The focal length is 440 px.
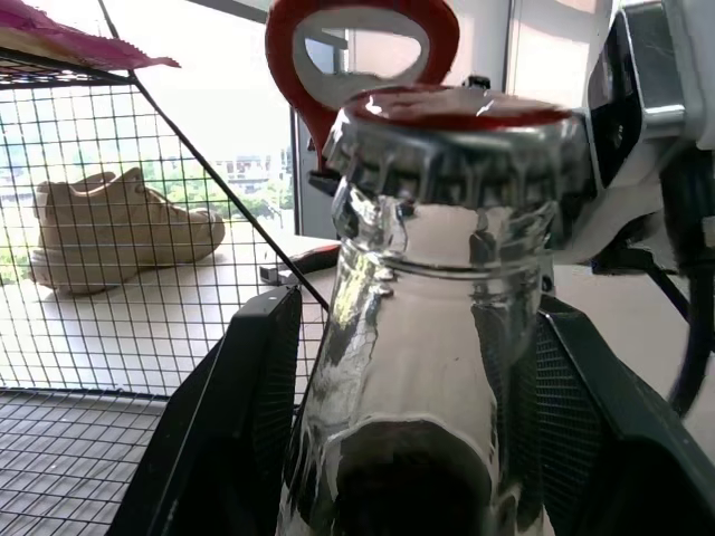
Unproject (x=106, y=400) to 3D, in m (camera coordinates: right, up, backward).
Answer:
(-0.158, -0.083, -0.275)

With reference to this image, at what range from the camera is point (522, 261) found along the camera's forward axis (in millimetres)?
67

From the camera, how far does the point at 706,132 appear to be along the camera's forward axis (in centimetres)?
9.5

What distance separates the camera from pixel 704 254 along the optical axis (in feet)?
0.315

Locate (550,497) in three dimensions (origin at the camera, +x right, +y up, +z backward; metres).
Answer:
(0.031, -0.037, -0.070)

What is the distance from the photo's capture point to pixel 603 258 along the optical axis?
168 millimetres

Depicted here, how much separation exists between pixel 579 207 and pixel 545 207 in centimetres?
9.2

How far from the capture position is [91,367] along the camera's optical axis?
308mm

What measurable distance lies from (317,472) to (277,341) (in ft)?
0.074

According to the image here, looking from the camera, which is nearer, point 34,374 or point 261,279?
point 34,374

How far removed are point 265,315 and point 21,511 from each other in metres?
0.201

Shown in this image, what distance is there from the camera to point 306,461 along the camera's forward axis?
0.231ft

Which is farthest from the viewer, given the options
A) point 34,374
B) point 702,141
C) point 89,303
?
point 89,303

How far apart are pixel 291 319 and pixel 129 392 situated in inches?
9.78

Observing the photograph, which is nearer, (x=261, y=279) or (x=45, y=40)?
(x=45, y=40)

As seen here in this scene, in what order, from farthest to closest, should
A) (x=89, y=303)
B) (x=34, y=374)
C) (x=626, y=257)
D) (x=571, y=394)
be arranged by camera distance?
(x=89, y=303), (x=34, y=374), (x=626, y=257), (x=571, y=394)

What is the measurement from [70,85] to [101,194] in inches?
12.28

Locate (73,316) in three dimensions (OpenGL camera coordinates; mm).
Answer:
(-254, -43, -389)

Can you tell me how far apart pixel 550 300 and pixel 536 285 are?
0.79 inches

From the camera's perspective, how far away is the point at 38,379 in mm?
299

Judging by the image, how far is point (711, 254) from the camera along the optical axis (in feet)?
0.312

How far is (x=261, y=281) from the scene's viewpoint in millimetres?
482

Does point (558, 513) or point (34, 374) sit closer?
point (558, 513)
